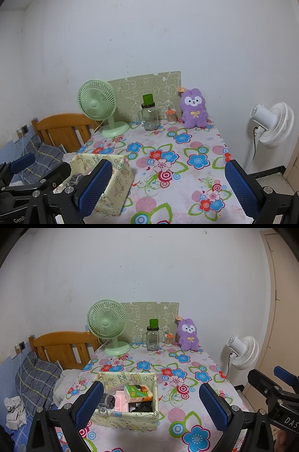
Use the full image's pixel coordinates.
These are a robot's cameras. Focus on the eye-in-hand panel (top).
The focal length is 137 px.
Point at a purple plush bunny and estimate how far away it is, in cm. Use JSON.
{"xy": [194, 108], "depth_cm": 67.8}
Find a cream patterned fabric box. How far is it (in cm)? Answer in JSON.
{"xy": [116, 182], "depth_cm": 29.6}
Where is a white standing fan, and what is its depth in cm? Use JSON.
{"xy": [272, 125], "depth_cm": 59.9}
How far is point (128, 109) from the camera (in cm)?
83.2
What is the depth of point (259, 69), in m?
0.672
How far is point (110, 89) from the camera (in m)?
0.580
